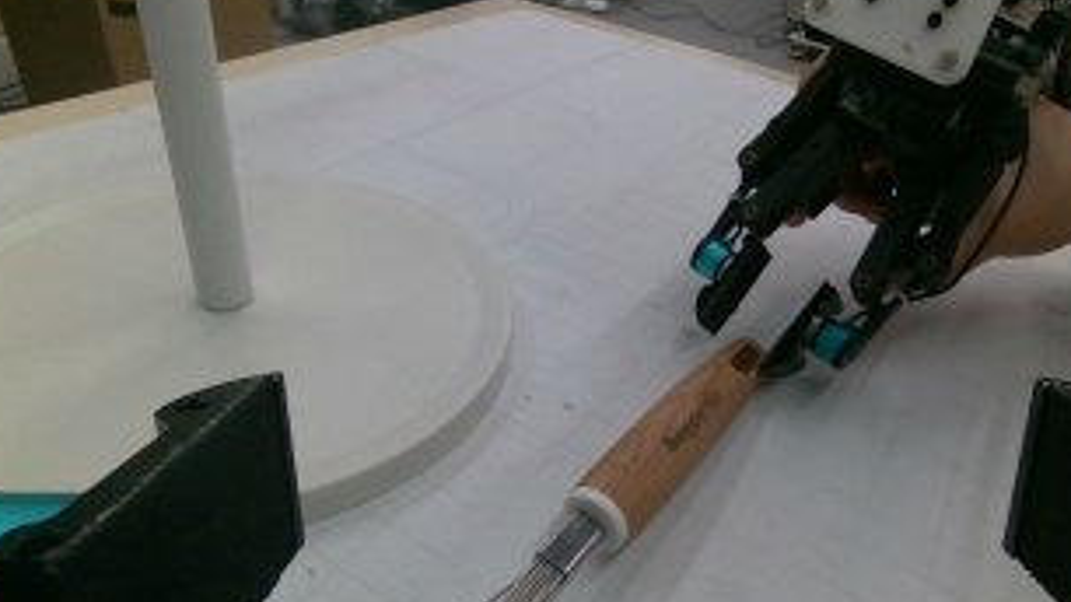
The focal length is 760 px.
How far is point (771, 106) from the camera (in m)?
0.58
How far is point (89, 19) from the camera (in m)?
1.47
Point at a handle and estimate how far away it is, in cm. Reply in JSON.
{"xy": [631, 481], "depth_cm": 21.8}
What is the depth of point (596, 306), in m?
0.33
